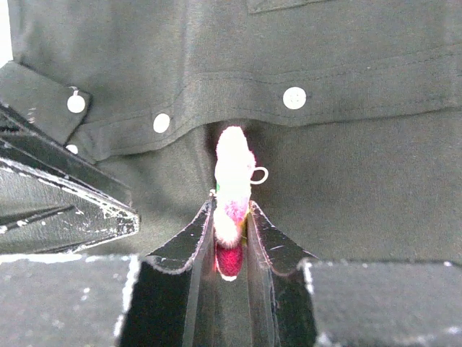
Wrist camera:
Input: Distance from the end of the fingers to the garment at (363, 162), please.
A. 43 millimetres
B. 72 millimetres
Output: B
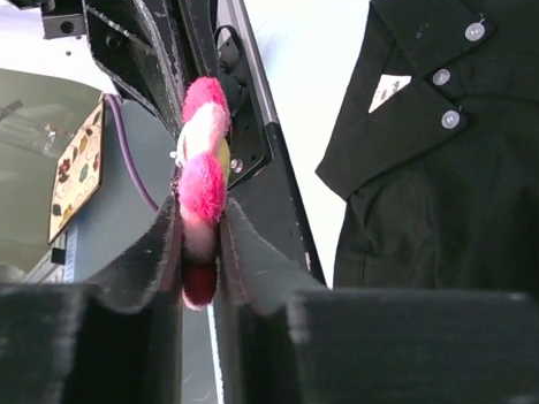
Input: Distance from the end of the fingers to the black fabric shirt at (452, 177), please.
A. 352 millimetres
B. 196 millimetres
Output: B
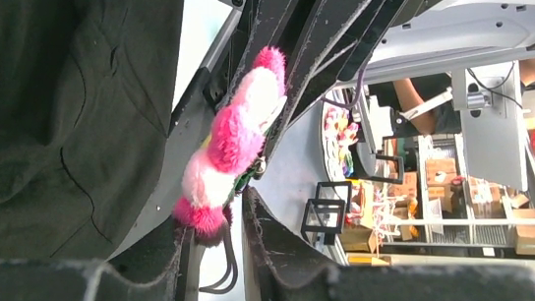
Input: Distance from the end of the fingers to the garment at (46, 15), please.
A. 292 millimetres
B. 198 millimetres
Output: B
